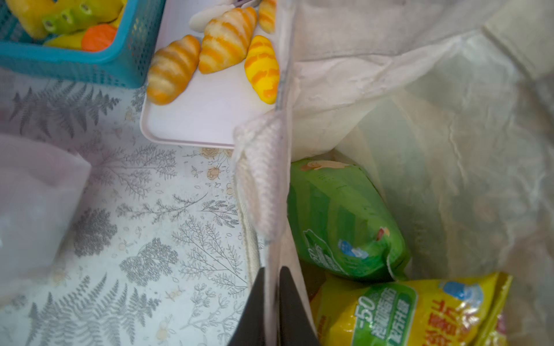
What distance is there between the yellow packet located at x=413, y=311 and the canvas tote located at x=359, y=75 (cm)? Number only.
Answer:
14.4
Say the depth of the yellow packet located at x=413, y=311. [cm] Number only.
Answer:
12.5
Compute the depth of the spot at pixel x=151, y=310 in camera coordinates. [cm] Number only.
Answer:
25.9
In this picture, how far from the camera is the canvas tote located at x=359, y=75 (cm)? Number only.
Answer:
11.8
